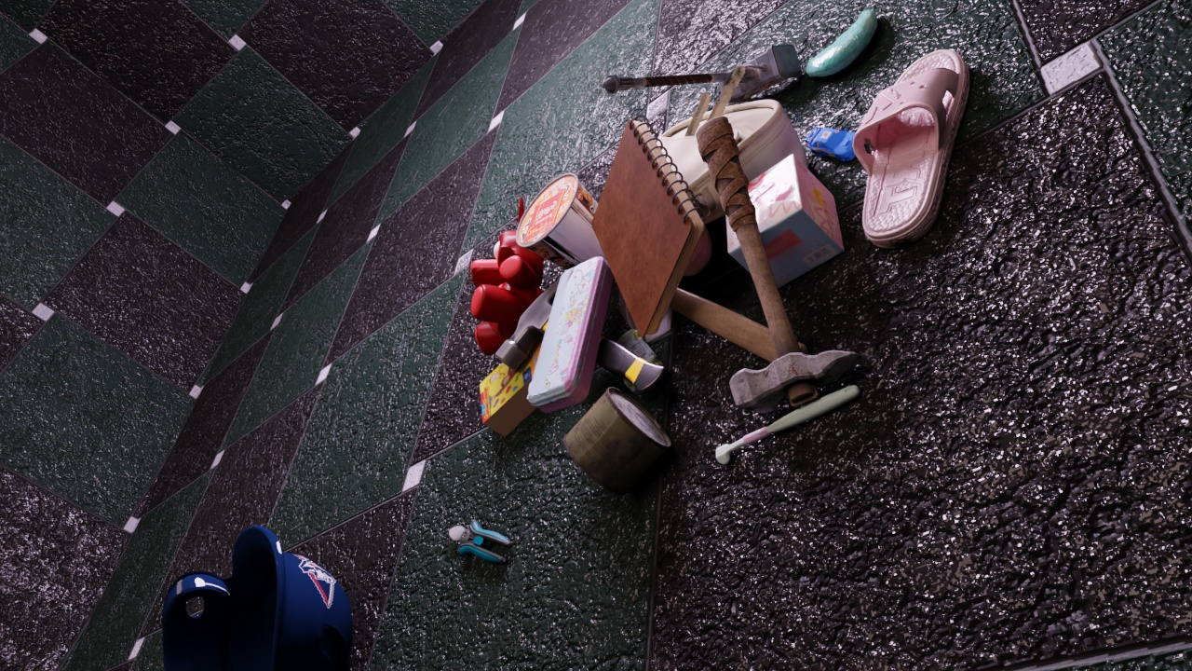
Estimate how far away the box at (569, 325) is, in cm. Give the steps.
Edges: (594, 257), (552, 411)
Real size across the line of sight ≈ 19.2 cm
Apparent size = √((594 - 552)² + (411 - 257)²) = 160 px
Focal length ≈ 850 px
Depth = focal length · real size / apparent size = 850 · 19.2 / 160 = 102.0 cm
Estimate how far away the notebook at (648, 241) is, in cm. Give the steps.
Edges: (630, 120), (645, 335)
Real size across the line of sight ≈ 24.9 cm
Apparent size = √((645 - 630)² + (335 - 120)²) = 216 px
Depth = focal length · real size / apparent size = 850 · 24.9 / 216 = 98.0 cm
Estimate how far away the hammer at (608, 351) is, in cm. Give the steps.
Edges: (526, 309), (649, 390)
Real size across the line of sight ≈ 18.0 cm
Apparent size = √((649 - 526)² + (390 - 309)²) = 147 px
Depth = focal length · real size / apparent size = 850 · 18.0 / 147 = 104.1 cm
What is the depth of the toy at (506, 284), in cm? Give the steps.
Edges: (503, 232), (502, 344)
Real size across the line of sight ≈ 16.7 cm
Apparent size = √((503 - 502)² + (344 - 232)²) = 112 px
Depth = focal length · real size / apparent size = 850 · 16.7 / 112 = 126.7 cm
